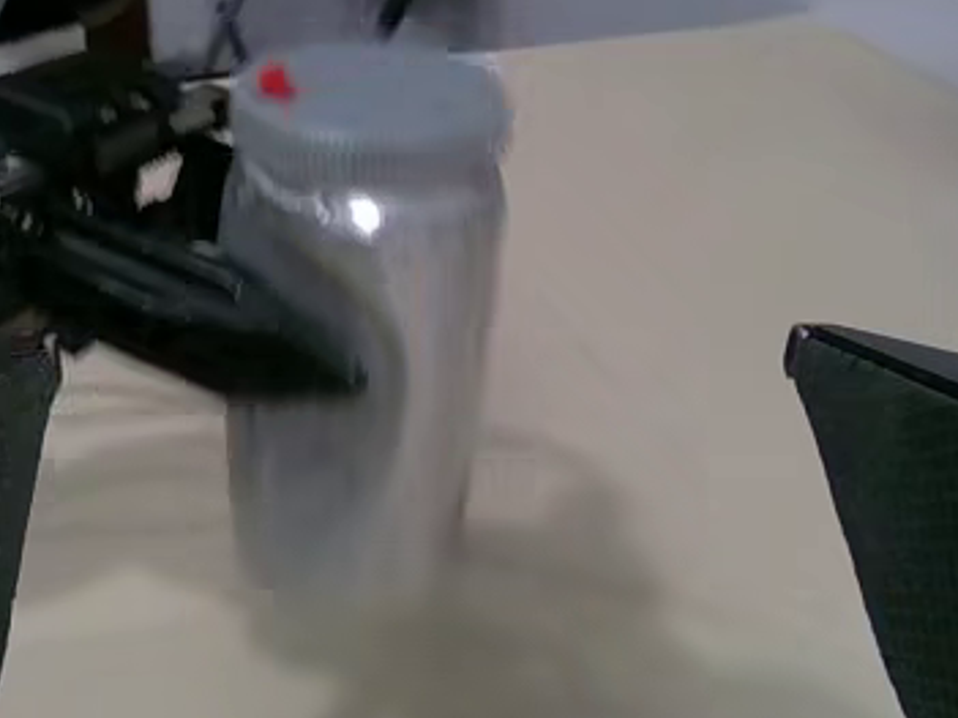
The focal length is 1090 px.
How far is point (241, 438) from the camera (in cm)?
23.2
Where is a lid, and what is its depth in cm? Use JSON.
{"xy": [356, 113], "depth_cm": 19.9}
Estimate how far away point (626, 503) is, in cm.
37.4
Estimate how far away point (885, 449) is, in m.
0.086
